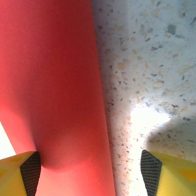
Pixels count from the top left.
Looking through the gripper camera, what's the vertical distance between the gripper's aim line and the paper seen at (43,81)? up 50 millimeters
How much distance separates the camera from the paper seen at (43,81)? 66 millimeters
Looking at the image, is the paper seen at (43,81) situated on the gripper's left or right? left
